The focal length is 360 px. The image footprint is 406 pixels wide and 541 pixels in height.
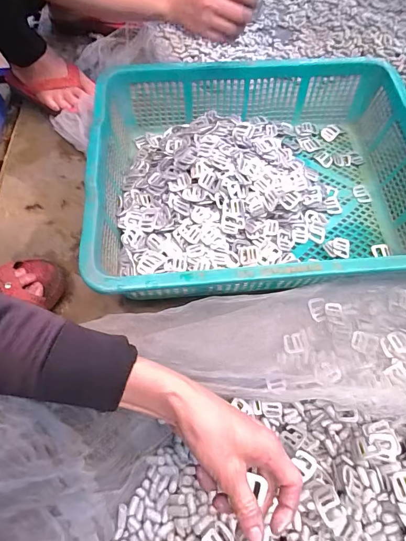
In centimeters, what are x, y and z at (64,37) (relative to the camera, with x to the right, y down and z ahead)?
(-31.9, -53.9, 79.4)

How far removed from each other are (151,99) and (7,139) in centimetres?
28.6

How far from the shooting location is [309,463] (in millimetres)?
424

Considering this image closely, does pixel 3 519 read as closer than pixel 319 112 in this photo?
Yes

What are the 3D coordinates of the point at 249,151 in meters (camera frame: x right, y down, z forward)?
(0.073, -0.189, 0.547)

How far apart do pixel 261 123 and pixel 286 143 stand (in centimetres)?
5.8

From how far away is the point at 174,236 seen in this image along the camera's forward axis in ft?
1.667

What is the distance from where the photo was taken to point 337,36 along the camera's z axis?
30.41 inches

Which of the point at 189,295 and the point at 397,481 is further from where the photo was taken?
the point at 189,295

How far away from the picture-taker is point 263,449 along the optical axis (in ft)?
1.002

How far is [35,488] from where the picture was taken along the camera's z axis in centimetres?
40.6

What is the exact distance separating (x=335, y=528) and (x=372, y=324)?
0.231 metres

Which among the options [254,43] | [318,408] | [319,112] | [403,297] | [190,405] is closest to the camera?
[190,405]

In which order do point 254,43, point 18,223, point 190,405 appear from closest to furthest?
point 190,405, point 18,223, point 254,43

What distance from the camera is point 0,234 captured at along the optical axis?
1.859ft

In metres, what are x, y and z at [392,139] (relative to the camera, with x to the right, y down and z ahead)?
(0.310, -0.217, 0.561)

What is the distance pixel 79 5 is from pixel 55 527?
65.0 cm

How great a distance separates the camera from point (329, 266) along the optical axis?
414 millimetres

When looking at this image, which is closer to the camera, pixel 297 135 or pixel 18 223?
pixel 18 223

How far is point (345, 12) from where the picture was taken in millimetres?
790

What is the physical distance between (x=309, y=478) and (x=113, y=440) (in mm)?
227

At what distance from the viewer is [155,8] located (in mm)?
472
